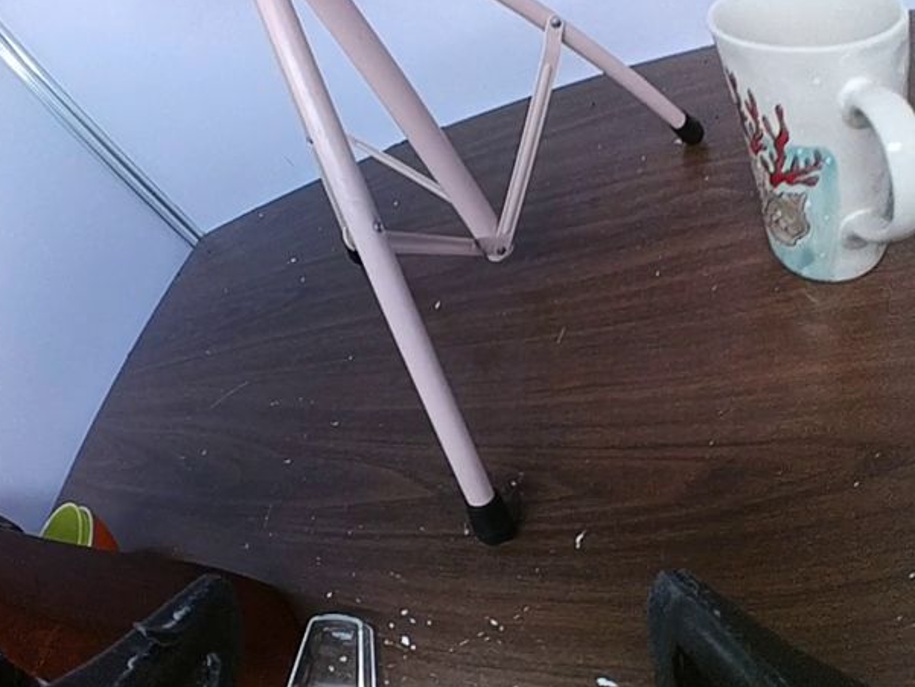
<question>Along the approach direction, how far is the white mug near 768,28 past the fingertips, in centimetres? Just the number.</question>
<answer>16.4</answer>
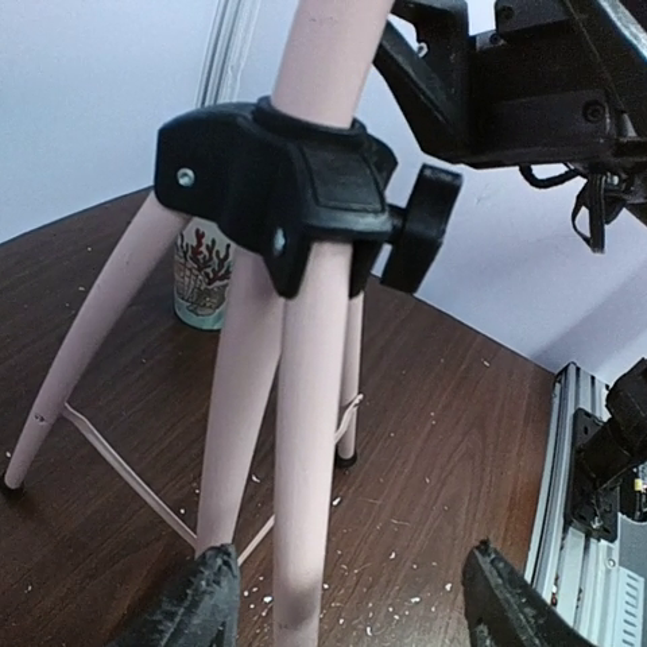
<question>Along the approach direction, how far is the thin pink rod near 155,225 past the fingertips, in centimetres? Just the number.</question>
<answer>5.0</answer>
